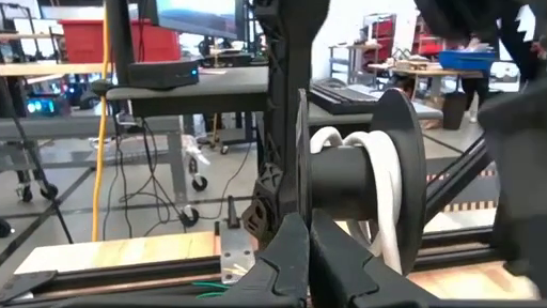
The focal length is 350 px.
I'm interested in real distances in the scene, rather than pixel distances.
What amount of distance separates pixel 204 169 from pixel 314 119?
233.2 cm

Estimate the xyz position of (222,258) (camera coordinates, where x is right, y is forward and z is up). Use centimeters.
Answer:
(-7.7, 51.5, -15.7)

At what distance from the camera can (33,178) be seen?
8.439 ft

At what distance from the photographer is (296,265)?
0.229ft

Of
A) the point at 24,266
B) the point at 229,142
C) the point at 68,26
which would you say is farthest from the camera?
the point at 229,142

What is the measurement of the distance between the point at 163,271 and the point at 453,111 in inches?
169.83

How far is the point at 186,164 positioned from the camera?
2.13 m

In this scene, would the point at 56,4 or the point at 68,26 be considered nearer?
the point at 68,26

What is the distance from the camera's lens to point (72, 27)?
1659 millimetres

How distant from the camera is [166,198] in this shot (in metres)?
2.38

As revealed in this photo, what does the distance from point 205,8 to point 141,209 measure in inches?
68.80

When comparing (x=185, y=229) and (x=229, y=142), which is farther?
(x=229, y=142)

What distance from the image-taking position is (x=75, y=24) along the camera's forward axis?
1654mm

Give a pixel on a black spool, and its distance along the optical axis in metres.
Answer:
(411,178), 0.113 metres

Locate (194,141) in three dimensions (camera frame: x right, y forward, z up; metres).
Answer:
(-0.546, 2.413, 0.083)

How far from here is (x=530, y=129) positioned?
4.41 inches

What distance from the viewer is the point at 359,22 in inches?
195.31

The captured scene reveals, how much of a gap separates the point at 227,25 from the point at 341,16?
4301mm

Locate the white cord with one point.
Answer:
[387,193]
